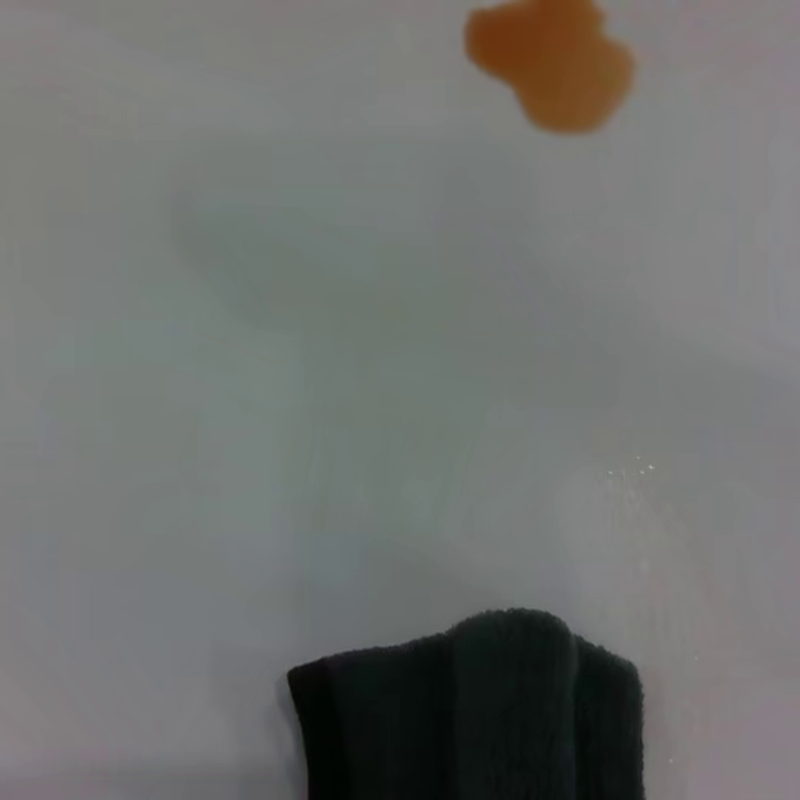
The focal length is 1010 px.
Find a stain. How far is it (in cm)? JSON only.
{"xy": [569, 75], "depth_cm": 30.7}
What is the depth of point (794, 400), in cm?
25.7
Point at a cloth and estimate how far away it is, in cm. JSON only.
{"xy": [502, 707], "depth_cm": 20.1}
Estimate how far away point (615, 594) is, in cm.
23.4
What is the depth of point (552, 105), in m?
0.302
